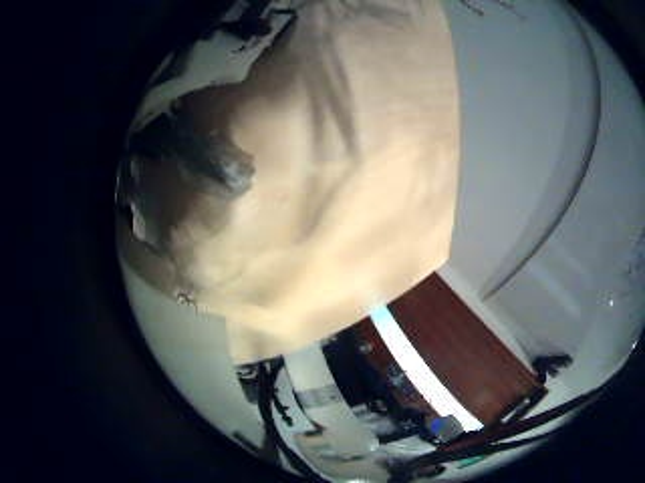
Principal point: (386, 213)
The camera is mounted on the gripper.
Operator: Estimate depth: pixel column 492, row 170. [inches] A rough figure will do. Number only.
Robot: 21
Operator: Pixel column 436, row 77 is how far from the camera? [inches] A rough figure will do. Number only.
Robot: 3
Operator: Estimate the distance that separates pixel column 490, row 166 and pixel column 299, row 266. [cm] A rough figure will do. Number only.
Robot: 70
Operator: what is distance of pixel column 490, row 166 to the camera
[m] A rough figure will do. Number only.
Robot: 0.54
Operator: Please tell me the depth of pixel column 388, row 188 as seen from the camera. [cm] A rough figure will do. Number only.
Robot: 10
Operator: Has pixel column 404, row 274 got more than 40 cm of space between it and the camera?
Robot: No
